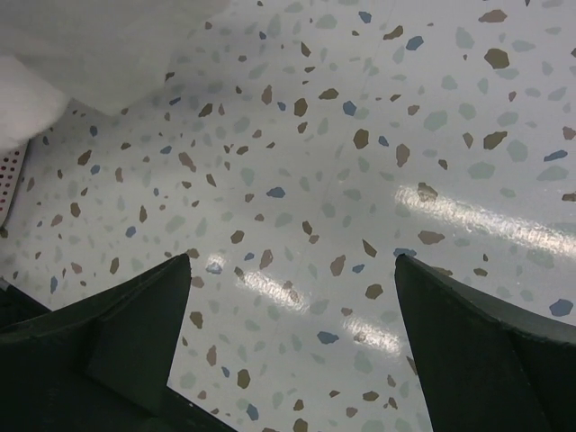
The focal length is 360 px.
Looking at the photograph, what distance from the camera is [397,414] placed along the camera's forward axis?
29.7 cm

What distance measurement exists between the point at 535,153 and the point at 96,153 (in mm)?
470

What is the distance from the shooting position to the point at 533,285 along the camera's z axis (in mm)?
273

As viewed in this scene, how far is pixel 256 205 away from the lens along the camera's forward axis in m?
0.359

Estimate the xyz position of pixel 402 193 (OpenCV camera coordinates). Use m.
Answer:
(0.095, -0.024, 0.312)

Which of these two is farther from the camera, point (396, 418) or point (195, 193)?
point (195, 193)

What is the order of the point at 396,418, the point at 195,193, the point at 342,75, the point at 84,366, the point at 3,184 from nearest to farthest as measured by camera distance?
the point at 84,366
the point at 396,418
the point at 342,75
the point at 195,193
the point at 3,184

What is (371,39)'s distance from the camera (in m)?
0.334

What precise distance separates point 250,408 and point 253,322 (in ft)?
0.269

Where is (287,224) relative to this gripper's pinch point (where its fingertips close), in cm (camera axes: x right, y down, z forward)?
(-0.6, -1.5, 19.6)

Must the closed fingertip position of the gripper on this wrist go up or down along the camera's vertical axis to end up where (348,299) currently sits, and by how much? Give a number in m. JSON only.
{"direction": "down", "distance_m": 0.052}

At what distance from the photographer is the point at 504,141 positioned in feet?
0.947

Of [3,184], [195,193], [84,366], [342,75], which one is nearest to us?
[84,366]

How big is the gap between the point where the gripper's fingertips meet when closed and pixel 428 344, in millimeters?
61

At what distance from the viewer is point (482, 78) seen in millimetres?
298

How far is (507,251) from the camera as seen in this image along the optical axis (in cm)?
28.1

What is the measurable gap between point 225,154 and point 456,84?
0.758 feet

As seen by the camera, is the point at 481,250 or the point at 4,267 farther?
the point at 4,267

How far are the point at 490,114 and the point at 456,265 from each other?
0.129 metres

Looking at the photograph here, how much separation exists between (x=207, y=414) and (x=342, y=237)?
22.6 cm

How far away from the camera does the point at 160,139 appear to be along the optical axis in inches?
16.02

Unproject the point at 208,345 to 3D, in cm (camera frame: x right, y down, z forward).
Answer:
(-8.9, 12.7, 36.3)

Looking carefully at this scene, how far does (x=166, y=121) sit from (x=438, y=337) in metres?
0.388

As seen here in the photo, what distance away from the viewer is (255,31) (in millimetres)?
378

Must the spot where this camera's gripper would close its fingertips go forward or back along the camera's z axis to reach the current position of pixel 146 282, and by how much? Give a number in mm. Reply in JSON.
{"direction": "back", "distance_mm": 40}

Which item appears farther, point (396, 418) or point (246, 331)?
point (246, 331)

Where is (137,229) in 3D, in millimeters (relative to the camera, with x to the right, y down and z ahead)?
(-182, 10, 407)
